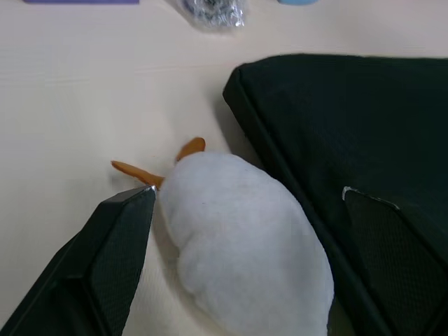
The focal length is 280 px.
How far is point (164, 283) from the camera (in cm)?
12.8
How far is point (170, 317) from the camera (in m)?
0.120
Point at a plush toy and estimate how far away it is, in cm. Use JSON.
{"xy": [244, 237], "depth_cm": 11.0}
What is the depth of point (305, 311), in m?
0.101
